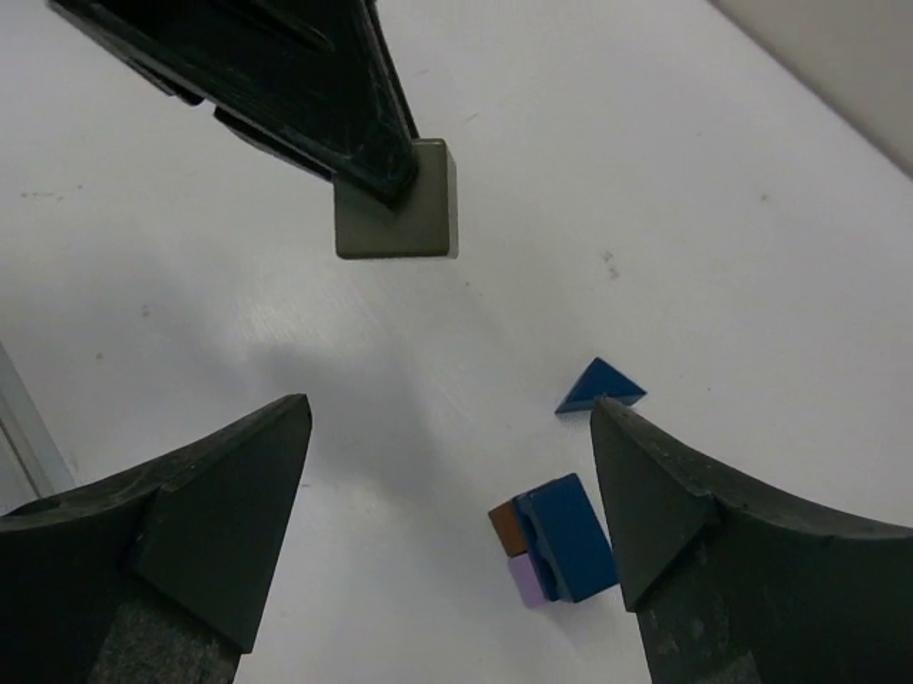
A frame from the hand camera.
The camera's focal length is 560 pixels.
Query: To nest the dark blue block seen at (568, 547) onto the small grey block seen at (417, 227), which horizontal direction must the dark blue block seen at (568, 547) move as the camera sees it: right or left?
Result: Left.
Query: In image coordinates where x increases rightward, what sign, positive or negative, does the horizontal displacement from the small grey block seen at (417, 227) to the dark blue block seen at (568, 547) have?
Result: Positive.
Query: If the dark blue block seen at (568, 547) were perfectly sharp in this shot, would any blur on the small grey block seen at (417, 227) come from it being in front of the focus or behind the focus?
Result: In front of the focus.
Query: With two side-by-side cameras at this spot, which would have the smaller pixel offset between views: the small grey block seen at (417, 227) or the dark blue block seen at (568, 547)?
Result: The dark blue block.
